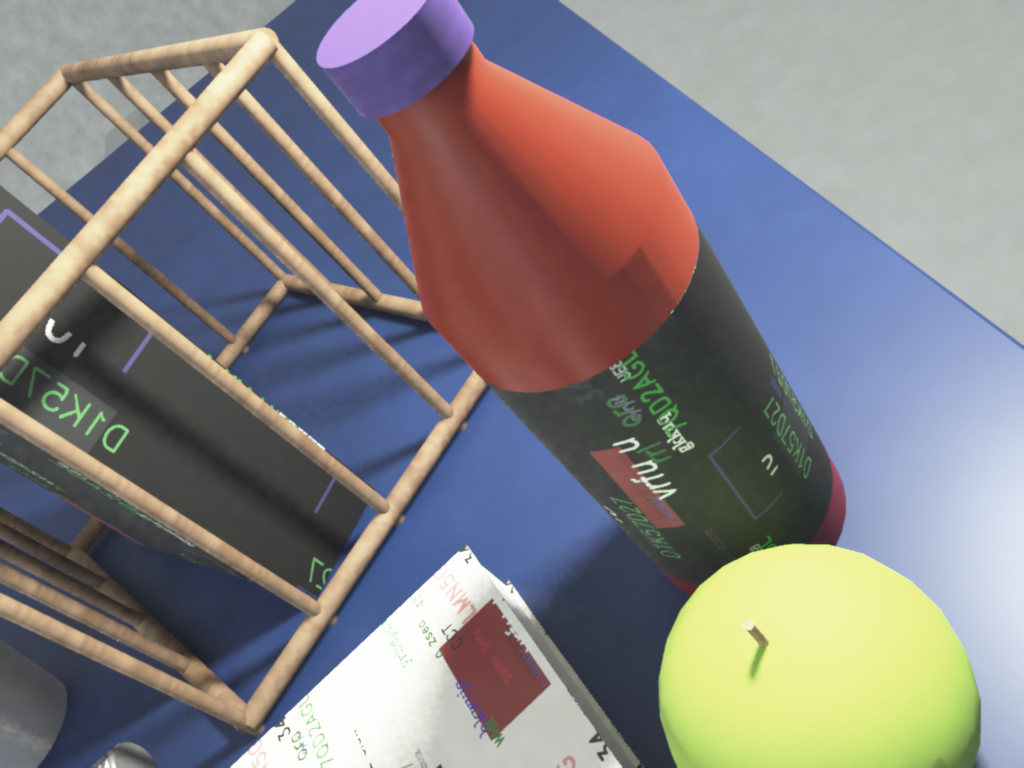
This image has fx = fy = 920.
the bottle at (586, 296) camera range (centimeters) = 19.7
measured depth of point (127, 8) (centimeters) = 345.8
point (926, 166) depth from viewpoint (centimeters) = 164.7
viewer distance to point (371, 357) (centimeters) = 49.4
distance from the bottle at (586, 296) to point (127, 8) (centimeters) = 383.7
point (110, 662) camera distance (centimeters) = 32.6
